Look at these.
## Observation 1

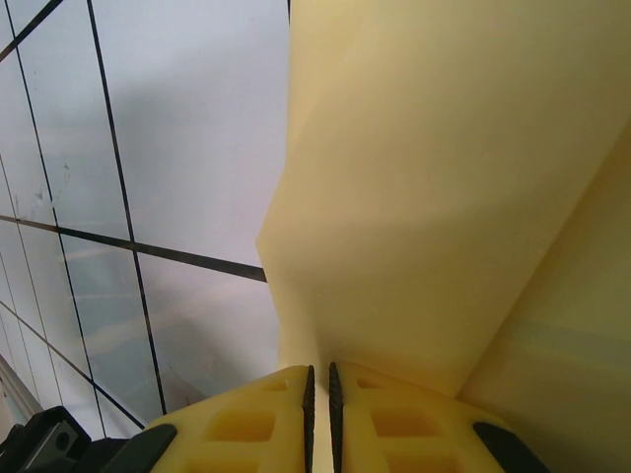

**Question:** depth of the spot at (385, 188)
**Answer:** The spot at (385, 188) sits about 7.3 cm away.

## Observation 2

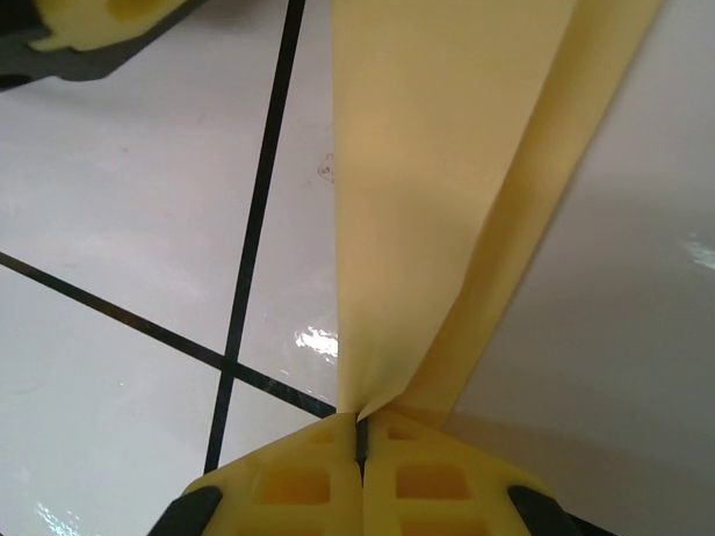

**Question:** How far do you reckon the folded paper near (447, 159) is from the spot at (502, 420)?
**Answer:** approx 4.9 cm

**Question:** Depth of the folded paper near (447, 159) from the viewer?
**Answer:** Roughly 8.1 cm.

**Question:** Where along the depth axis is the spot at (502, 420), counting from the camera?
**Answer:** About 8.5 cm from the camera.

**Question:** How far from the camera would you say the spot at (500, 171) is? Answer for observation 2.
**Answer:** Its depth is about 7.8 cm.

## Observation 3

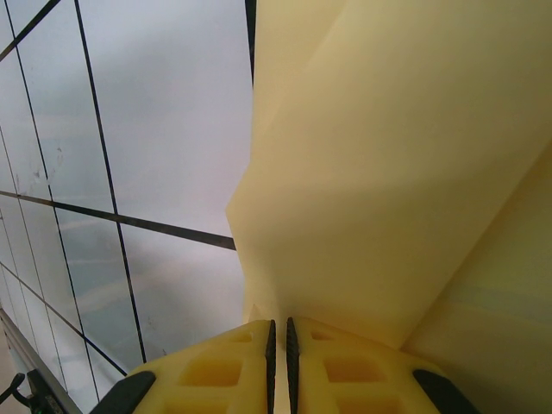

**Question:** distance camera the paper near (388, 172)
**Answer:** It's roughly 6.5 cm from the lens.

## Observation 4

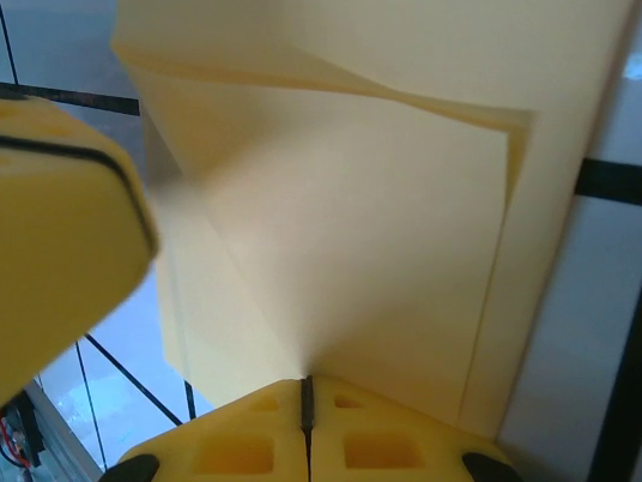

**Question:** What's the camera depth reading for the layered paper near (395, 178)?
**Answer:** It's about 6.7 cm away.

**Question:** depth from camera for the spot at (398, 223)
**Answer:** Around 6.9 cm.

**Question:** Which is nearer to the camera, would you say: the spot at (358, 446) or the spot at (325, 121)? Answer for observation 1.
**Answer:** Closer: the spot at (358, 446)

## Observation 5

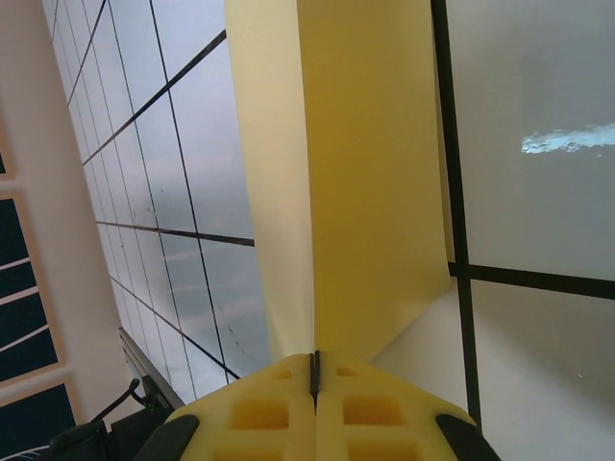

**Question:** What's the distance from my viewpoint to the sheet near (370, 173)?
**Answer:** Looks like 8.9 cm.

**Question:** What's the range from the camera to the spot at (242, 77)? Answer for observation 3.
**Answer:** 8.7 cm, roughly.

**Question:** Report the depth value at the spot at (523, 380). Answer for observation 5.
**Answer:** Around 9.5 cm.

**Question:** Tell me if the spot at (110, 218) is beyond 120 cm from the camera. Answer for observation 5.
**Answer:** nope

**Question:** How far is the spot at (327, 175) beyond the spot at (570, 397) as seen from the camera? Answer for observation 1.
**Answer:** It's 2.0 cm deeper.

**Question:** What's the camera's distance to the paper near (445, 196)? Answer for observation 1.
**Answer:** Estimated at 6.5 cm.

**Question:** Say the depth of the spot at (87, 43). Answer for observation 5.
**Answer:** Around 40.8 cm.

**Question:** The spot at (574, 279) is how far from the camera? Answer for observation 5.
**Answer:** Looks like 8.0 cm.

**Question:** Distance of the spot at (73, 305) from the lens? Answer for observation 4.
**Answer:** It's about 4.9 cm away.

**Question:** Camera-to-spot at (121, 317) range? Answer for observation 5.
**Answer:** Roughly 69.2 cm from the viewpoint.

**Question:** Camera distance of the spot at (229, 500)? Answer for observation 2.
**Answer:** It's roughly 6.0 cm from the lens.

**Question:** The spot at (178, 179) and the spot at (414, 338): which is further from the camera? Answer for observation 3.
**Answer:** Probably the spot at (178, 179).

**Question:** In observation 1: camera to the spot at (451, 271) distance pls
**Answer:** Roughly 6.8 cm.

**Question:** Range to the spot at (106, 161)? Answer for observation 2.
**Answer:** 11.9 cm or so.

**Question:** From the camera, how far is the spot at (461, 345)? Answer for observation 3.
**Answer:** Approximately 6.5 cm.

